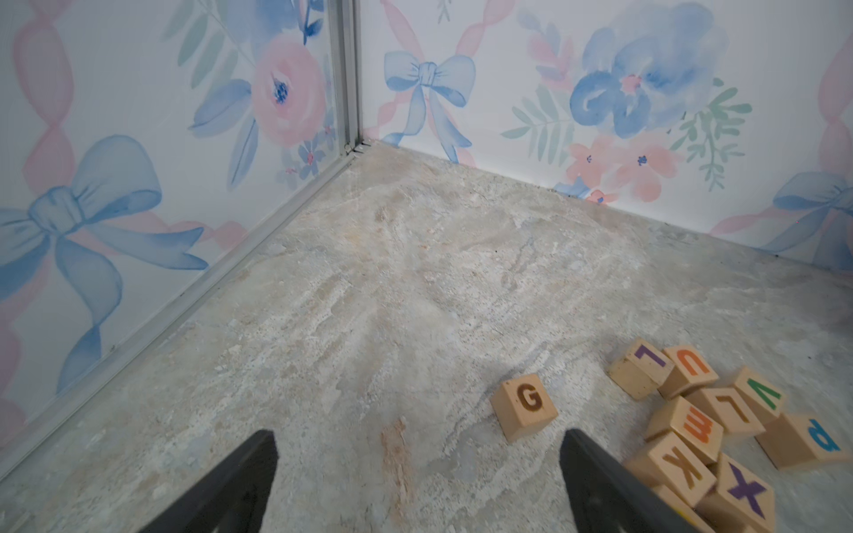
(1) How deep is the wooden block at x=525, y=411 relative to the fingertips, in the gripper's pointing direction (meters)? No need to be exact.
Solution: approx. 0.08 m
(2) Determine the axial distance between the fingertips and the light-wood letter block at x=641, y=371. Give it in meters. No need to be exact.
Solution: approx. 0.11 m
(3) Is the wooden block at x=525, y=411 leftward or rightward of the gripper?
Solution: right
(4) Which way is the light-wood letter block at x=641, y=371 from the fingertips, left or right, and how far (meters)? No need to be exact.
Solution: right 0.17 m
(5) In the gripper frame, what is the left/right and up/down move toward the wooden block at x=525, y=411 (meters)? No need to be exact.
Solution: right 0.07 m and down 0.08 m
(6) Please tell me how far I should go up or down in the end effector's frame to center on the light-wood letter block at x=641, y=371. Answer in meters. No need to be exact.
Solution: down 0.08 m
